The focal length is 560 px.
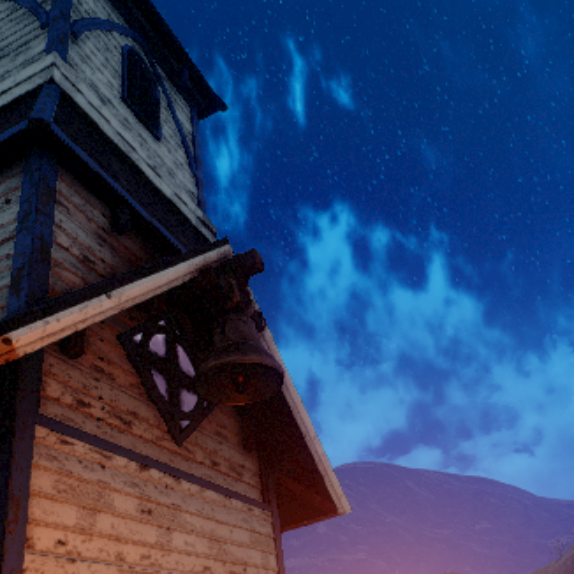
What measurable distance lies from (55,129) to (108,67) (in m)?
3.70

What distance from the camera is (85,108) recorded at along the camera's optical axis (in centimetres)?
795

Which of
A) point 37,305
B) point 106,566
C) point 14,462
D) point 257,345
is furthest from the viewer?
point 257,345

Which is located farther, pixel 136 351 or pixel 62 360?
pixel 136 351

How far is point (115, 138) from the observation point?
8.34m

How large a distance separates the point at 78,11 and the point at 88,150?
11.6ft

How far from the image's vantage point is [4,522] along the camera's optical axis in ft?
12.6

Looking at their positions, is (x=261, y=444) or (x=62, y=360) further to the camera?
(x=261, y=444)

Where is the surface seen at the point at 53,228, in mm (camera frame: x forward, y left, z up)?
(5877, 2170, 477)

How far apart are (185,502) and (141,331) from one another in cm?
190

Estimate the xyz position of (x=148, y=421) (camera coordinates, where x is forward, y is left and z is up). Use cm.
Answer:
(583, 139, -143)

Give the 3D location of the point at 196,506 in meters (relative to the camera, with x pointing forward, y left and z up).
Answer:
(5.79, 0.95, -2.34)

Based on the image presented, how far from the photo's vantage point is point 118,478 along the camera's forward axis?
498cm

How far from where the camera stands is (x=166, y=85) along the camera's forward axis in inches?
447

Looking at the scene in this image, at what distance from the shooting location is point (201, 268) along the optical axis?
21.2 feet

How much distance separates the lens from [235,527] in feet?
20.6

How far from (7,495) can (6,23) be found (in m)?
7.66

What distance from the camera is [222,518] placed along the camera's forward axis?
6119mm

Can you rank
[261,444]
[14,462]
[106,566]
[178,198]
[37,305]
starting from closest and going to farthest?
[14,462] → [106,566] → [37,305] → [261,444] → [178,198]

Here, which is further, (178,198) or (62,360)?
(178,198)

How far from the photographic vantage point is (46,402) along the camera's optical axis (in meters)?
4.77

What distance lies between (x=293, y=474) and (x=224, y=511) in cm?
160

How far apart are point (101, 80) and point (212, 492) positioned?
6129mm
